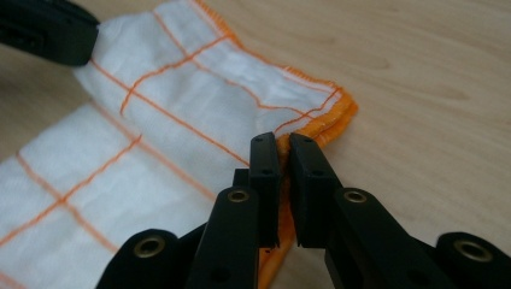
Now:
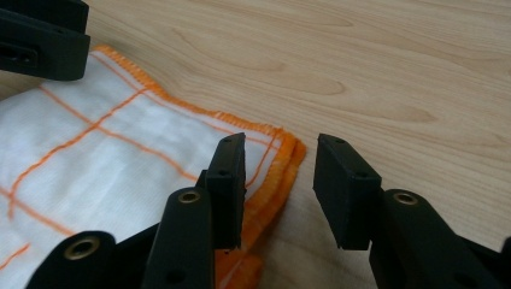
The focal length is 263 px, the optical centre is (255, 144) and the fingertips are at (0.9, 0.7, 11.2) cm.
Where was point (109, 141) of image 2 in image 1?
[201, 72]
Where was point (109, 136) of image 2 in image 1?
[200, 69]
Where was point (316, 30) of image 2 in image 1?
[364, 12]
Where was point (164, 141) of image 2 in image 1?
[245, 79]
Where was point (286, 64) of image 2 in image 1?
[336, 38]
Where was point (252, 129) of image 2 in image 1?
[317, 82]
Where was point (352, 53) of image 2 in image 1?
[397, 35]
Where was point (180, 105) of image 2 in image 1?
[253, 55]
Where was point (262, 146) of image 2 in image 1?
[326, 93]
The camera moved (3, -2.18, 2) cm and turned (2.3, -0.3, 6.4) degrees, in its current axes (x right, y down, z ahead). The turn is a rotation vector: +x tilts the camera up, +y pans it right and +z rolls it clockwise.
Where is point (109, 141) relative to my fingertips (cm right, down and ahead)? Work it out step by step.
In image 1: (201, 72)
Lens distortion: small
Without the rotation = (201, 72) rotated by (-2.3, 0.3, -6.4) degrees = (196, 90)
Shift in x = 196 − 109 = 87 px
Pixels from centre = 196 − 255 = -59 px
Depth = (focal length × move right − pixels from centre × move ahead) ÷ shift = (263 × 3 − (-59) × 2) ÷ 87 = (789 − (-118)) ÷ 87 = 907 ÷ 87 = 10.4 cm
Right of the camera = (x − centre x) × depth ÷ focal length = (109 − 255) × 10.4 ÷ 263 = -5.8 cm
Down from the camera = (y − centre y) × depth ÷ focal length = (141 − 144) × 10.4 ÷ 263 = -0.1 cm
Offset = (right, down, depth) − fingertips = (-5.8, -0.1, 10.4) − (0.9, 0.7, 11.2) = (-6.7, -0.8, -0.8) cm
Is that point where the fingertips would close? no
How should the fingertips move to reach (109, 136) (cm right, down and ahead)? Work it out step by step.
In image 1: (200, 69)
Lens distortion: small
Without the rotation = (200, 69) rotated by (-2.3, 0.3, -6.4) degrees = (195, 87)
Shift in x = 195 − 109 = 86 px
Pixels from centre = 195 − 255 = -60 px
Depth = (focal length × move right − pixels from centre × move ahead) ÷ shift = (263 × 3 − (-60) × 2) ÷ 86 = (789 − (-120)) ÷ 86 = 909 ÷ 86 = 10.6 cm
Right of the camera = (x − centre x) × depth ÷ focal length = (109 − 255) × 10.6 ÷ 263 = -5.9 cm
Down from the camera = (y − centre y) × depth ÷ focal length = (136 − 144) × 10.6 ÷ 263 = -0.3 cm
Offset = (right, down, depth) − fingertips = (-5.9, -0.3, 10.6) − (0.9, 0.7, 11.2) = (-6.8, -1.0, -0.6) cm
Is that point where the fingertips would close? no
